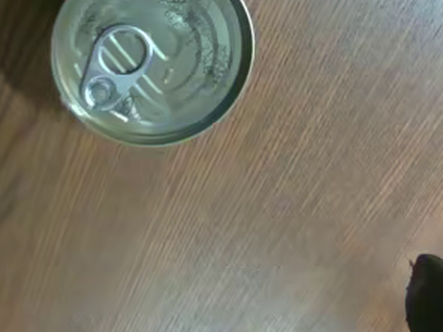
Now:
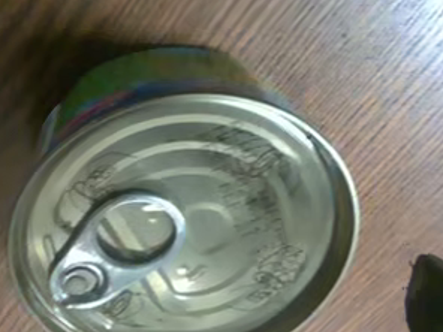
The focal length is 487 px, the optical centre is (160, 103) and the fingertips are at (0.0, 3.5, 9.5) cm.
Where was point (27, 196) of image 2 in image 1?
[55, 42]
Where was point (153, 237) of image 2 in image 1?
[135, 53]
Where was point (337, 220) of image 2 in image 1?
[240, 22]
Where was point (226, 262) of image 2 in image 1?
[184, 63]
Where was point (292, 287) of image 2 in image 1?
[229, 75]
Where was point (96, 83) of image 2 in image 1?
out of view
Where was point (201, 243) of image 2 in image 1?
[164, 52]
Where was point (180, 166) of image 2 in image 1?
[137, 4]
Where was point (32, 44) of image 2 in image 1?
out of view
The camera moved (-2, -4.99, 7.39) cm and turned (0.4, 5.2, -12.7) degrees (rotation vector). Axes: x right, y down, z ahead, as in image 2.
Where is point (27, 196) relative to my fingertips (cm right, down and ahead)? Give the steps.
Match in image 1: (55, 42)
Lens distortion: small
Corrected for the turn = (55, 42) rotated by (-0.4, -5.2, 12.7) degrees = (24, 17)
Parallax in y = 17 - 196 = -179 px
Pixels from centre = 17 - 103 = -86 px
Depth = (focal length * move down - pixels from centre * move ahead) / parallax = (487 * (-4.99) - (-86) * 7.39) / (-179) = (-2430.13 - (-635.54)) / (-179) = -1794.59 / (-179) = 10.0 cm
Right of the camera = (x - centre x) * depth / focal length = (27 - 160) * 10.0 / 487 = -2.7 cm
Down from the camera = (y - centre y) * depth / focal length = (196 - 103) * 10.0 / 487 = 1.9 cm
Offset = (right, down, depth) - fingertips = (-2.7, 1.9, 10.0) - (0.0, 3.5, 9.5) = (-2.7, -1.6, 0.5) cm
Between the fingers? maybe
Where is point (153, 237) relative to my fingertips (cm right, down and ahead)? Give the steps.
Match in image 1: (135, 53)
Lens distortion: small
Corrected for the turn = (135, 53) rotated by (-0.4, -5.2, 12.7) degrees = (102, 47)
Parallax in y = 47 - 237 = -190 px
Pixels from centre = 47 - 103 = -56 px
Depth = (focal length * move down - pixels from centre * move ahead) / parallax = (487 * (-4.99) - (-56) * 7.39) / (-190) = (-2430.13 - (-413.84)) / (-190) = -2016.29 / (-190) = 10.6 cm
Right of the camera = (x - centre x) * depth / focal length = (153 - 160) * 10.6 / 487 = -0.2 cm
Down from the camera = (y - centre y) * depth / focal length = (237 - 103) * 10.6 / 487 = 2.9 cm
Offset = (right, down, depth) - fingertips = (-0.2, 2.9, 10.6) - (0.0, 3.5, 9.5) = (-0.2, -0.6, 1.1) cm
Between the fingers? maybe
